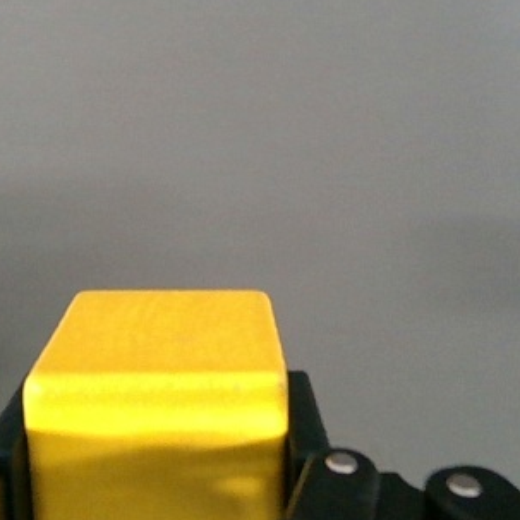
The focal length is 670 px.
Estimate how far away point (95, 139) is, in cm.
43.0
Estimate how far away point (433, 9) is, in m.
0.397
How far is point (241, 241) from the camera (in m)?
0.440
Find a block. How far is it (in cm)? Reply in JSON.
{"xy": [155, 390], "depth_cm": 12.9}
